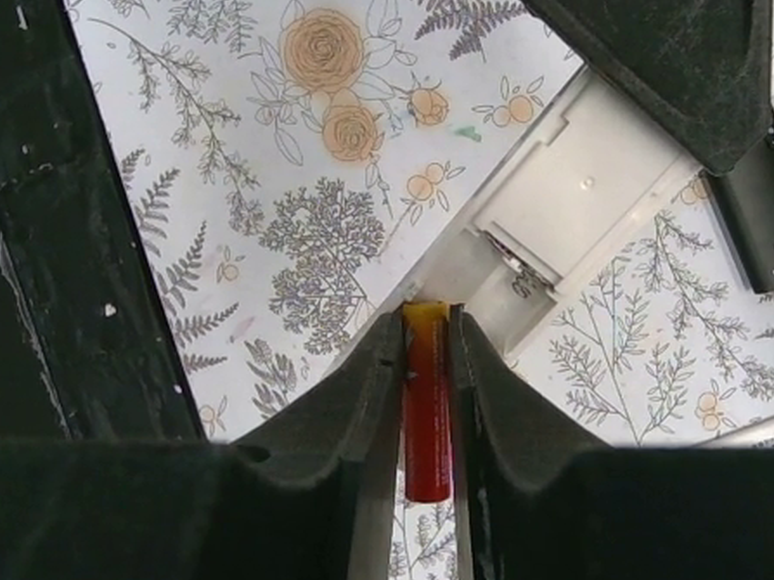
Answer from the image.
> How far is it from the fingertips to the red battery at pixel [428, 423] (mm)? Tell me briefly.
roughly 21 millimetres
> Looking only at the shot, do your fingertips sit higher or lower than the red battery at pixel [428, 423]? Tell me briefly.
The fingertips are higher in the shot.
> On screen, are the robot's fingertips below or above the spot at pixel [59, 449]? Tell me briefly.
The robot's fingertips appear above the spot at pixel [59, 449] in the photo.
